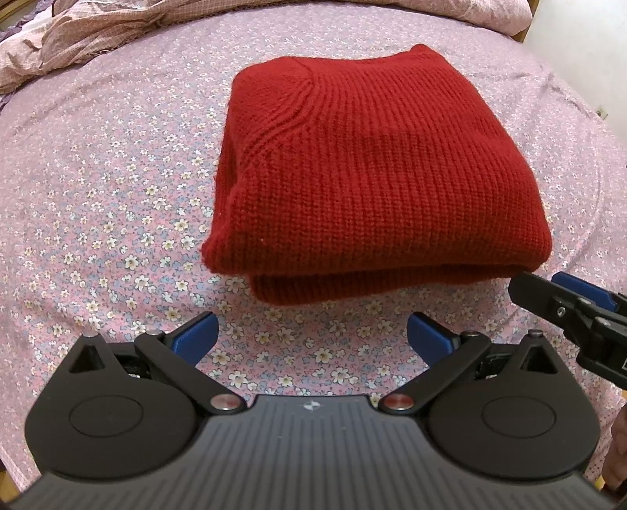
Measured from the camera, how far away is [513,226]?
133 mm

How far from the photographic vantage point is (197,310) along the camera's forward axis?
177 millimetres

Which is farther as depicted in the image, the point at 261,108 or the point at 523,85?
the point at 523,85

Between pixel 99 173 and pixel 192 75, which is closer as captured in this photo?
pixel 99 173

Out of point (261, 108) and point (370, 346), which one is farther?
point (370, 346)

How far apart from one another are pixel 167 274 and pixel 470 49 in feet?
2.091

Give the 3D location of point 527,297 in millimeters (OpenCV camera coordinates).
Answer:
(111, 26, 121)

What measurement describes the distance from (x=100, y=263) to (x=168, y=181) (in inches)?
3.52

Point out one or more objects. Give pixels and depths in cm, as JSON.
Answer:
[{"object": "pink floral bedsheet", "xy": [118, 220], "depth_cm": 20.2}, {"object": "red knitted sweater", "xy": [376, 169], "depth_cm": 13.1}]

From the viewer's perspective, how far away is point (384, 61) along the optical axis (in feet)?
0.697

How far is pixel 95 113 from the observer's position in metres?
0.279

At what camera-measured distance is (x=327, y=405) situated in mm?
57

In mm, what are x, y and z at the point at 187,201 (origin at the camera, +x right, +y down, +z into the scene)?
(-99, -36, 214)

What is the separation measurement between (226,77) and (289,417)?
1.237 feet

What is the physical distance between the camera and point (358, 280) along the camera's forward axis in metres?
0.151

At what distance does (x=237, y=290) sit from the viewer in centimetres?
18.5

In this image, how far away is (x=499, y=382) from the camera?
57 millimetres

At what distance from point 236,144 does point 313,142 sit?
1.49 inches
